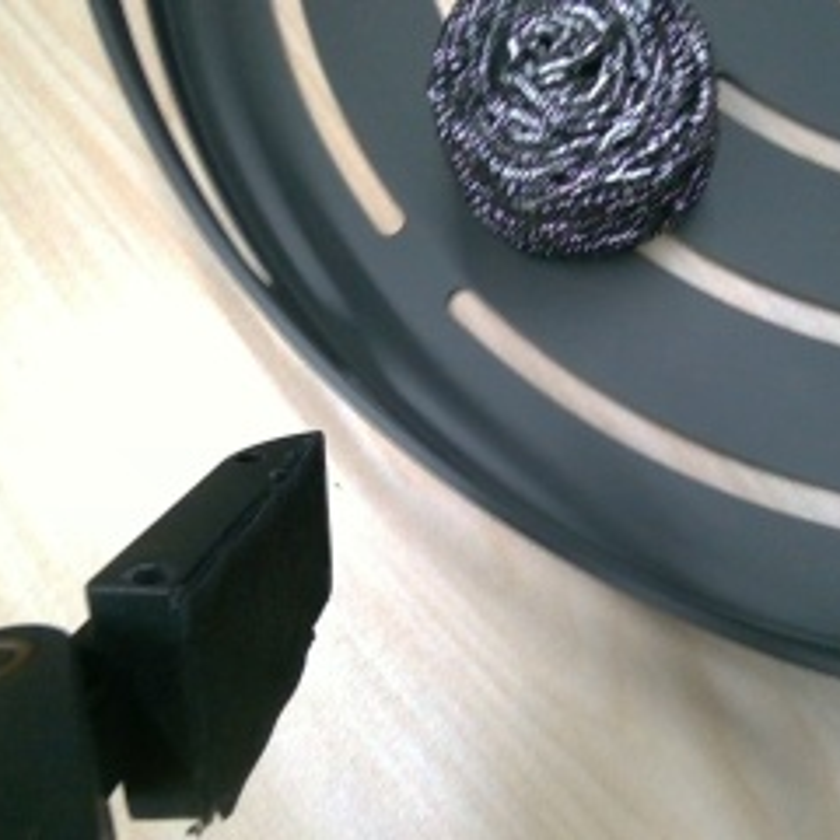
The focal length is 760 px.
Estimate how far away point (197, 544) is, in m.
0.069
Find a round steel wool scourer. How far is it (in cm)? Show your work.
Location: (575, 82)
Edge pixels: (439, 127), (715, 127)
Size in pixels = 715 - 439 = 276 px
Physical size ≈ 5.4 cm
Distance from the camera = focal length × physical size / size in pixels = 760 × 5.4 / 276 = 14.9 cm
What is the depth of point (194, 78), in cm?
18.9
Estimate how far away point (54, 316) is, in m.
0.188
